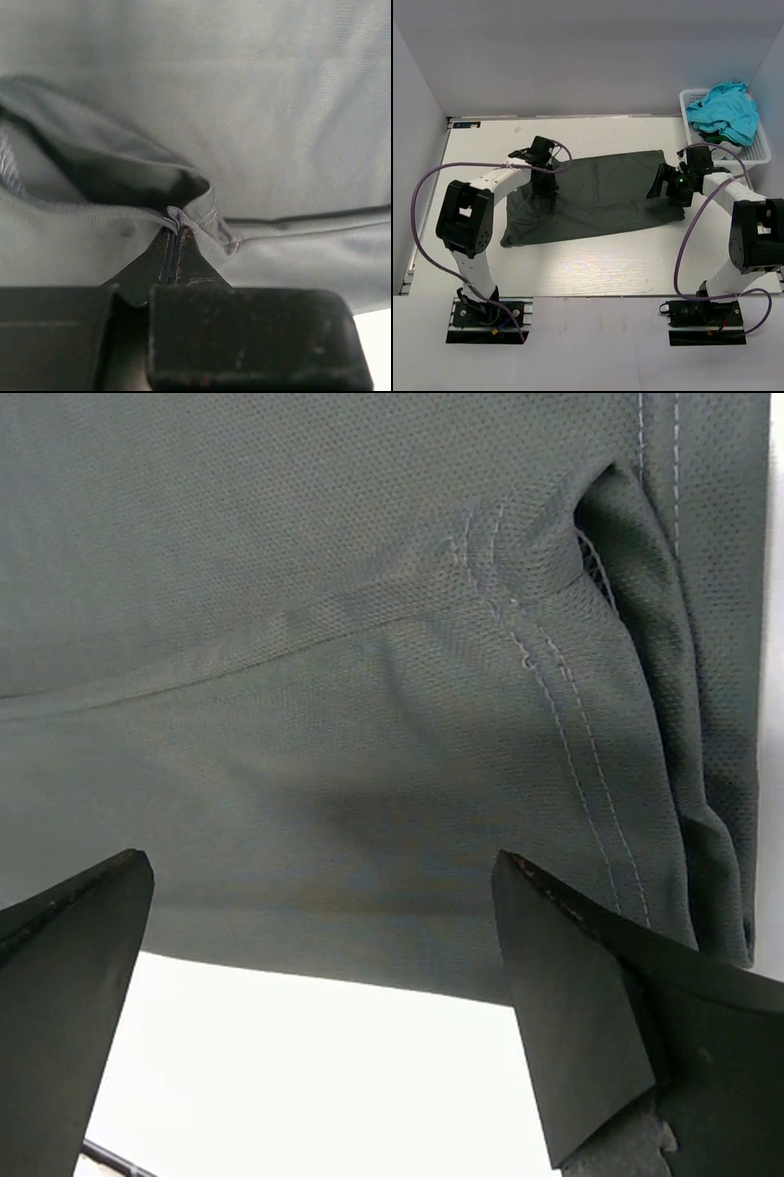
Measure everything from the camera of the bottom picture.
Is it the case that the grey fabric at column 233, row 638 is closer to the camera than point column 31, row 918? no
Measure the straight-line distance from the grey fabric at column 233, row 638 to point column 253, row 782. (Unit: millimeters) approx. 46 millimeters
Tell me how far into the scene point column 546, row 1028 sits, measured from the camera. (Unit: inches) approx. 4.5 inches
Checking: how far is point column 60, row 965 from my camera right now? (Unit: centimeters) approx. 9.9 centimeters
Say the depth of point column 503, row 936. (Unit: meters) approx. 0.144 meters
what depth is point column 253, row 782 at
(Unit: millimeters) approx. 204 millimeters
